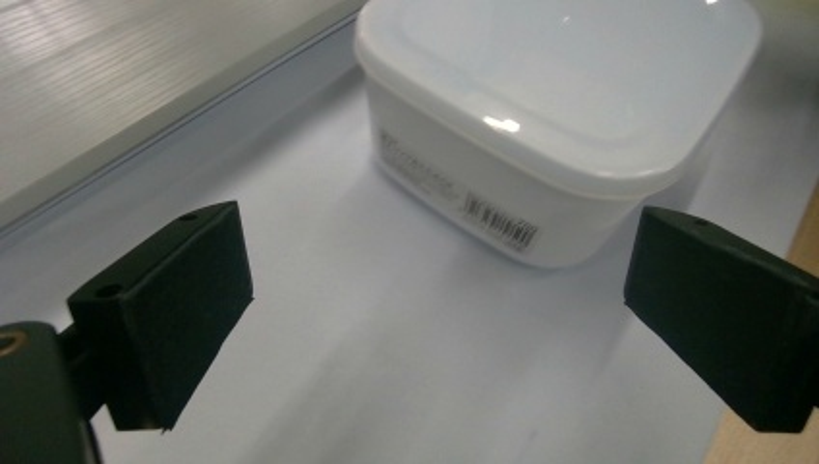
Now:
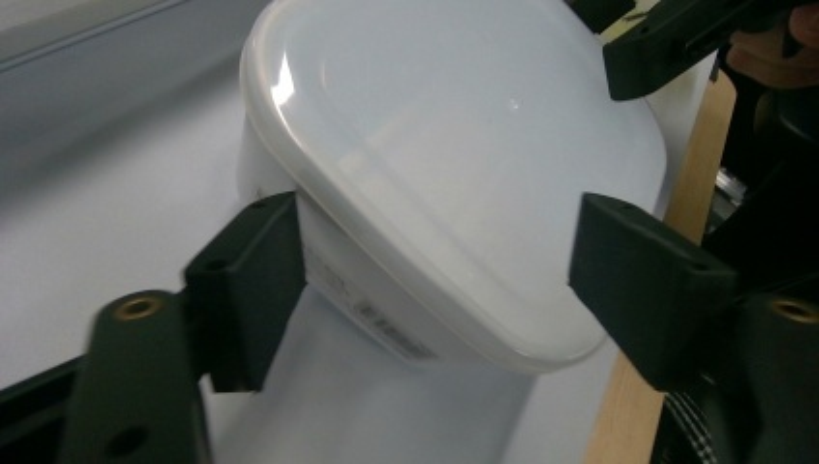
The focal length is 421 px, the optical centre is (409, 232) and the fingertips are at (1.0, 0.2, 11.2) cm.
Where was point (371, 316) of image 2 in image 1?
[478, 211]
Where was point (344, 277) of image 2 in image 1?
[450, 178]
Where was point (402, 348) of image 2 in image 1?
[511, 239]
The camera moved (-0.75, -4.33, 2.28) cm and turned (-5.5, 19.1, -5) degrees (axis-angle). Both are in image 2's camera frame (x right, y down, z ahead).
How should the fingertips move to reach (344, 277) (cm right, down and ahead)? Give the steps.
Match in image 1: (450, 178)
Lens distortion: small
With the camera's turn undone = (450, 178) rotated by (5.5, -19.1, 5) degrees = (314, 132)
Disparity in y = 132 - 277 = -145 px
Pixels from centre = 132 - 232 = -100 px
Depth = (focal length · move down - pixels from centre · move ahead) / disparity = (421 · (-4.33) - (-100) · 2.28) / (-145) = (-1822.93 - (-228)) / (-145) = -1594.93 / (-145) = 11.0 cm
Right of the camera = (x - centre x) · depth / focal length = (344 - 409) · 11.0 / 421 = -1.7 cm
Down from the camera = (y - centre y) · depth / focal length = (277 - 232) · 11.0 / 421 = 1.2 cm
Offset = (right, down, depth) - fingertips = (-1.7, 1.2, 11.0) - (1.0, 0.2, 11.2) = (-2.7, 1.0, -0.2) cm
Would the fingertips close on that exact spot? maybe
